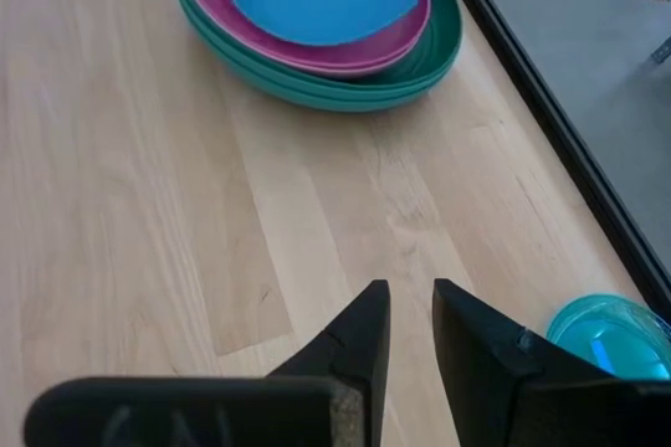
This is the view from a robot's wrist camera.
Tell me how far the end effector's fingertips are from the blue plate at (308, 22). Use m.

The blue plate at (308, 22) is 0.275 meters away.

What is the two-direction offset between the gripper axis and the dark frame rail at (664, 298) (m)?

I'd say 0.242 meters to the right and 0.123 meters down.

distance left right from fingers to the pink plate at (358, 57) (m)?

About 0.020 meters to the left.

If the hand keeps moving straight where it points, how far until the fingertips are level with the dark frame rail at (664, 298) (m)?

Estimated 0.205 meters.

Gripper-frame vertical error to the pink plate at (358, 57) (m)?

Moving 0.068 meters up aligns it.

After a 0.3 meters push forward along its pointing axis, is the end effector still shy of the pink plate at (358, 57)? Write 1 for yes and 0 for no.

0

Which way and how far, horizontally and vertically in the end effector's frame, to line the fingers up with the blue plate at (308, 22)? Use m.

The in-plane displacement from the gripper axis to the blue plate at (308, 22) amounts to 0.058 meters to the left and 0.094 meters up.

